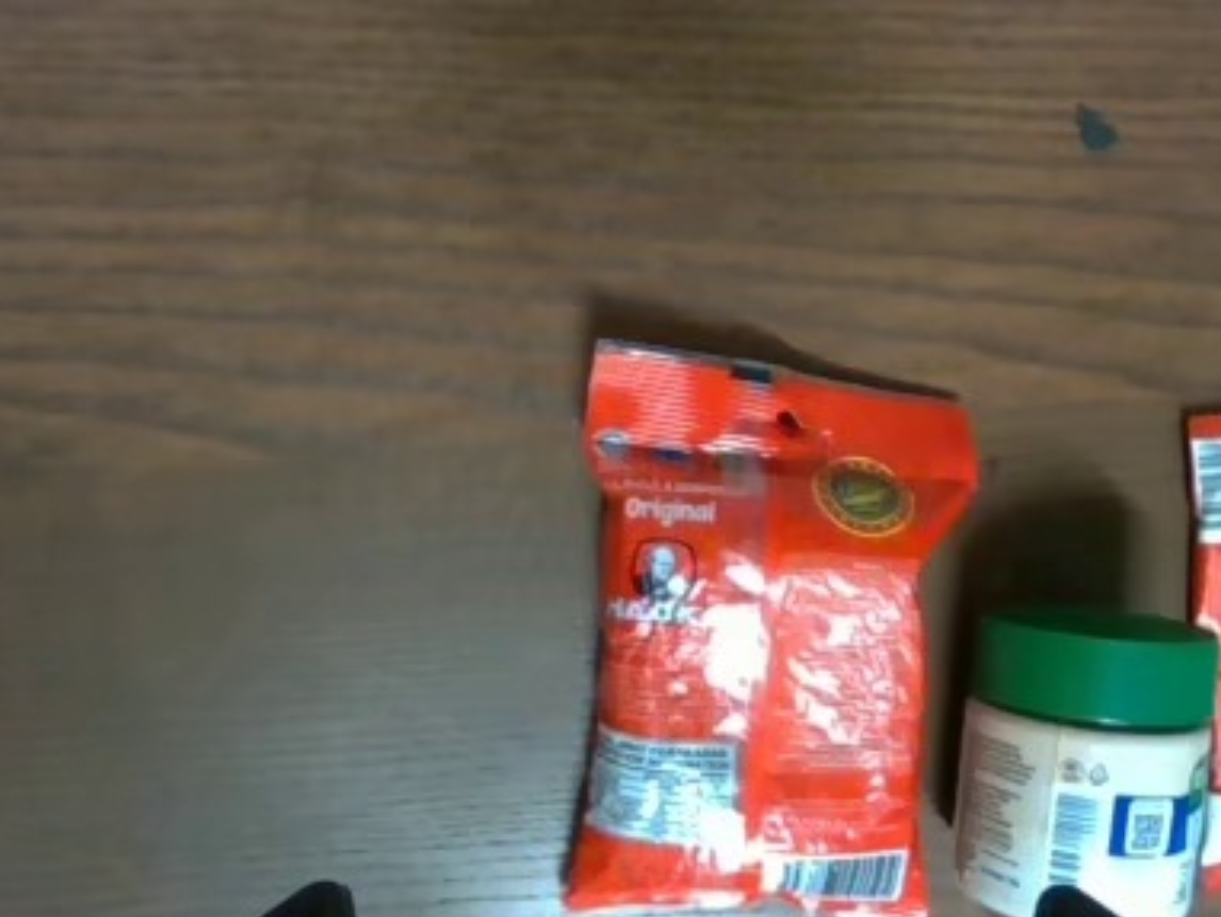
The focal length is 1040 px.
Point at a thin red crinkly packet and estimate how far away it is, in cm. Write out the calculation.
Position in the image: (784, 480)
Opposite edges: (751, 898), (786, 372)
Span in the image = √((786 - 751)² + (898 - 372)²) = 527 px
Real span ≈ 15.2 cm
Distance from the camera = focal length × real span / span in the image = 1040 × 15.2 / 527 = 30.0 cm
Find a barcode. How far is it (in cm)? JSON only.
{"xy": [1219, 452], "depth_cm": 32.7}
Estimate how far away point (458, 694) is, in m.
0.309
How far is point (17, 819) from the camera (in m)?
0.297
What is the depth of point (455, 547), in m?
0.304
